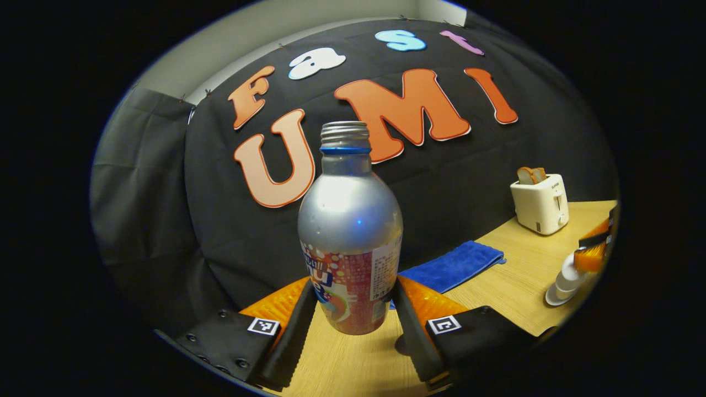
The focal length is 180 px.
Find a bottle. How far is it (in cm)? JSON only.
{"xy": [349, 222], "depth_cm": 8.4}
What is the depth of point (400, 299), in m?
0.10
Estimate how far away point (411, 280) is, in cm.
12.1
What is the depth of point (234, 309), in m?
0.57
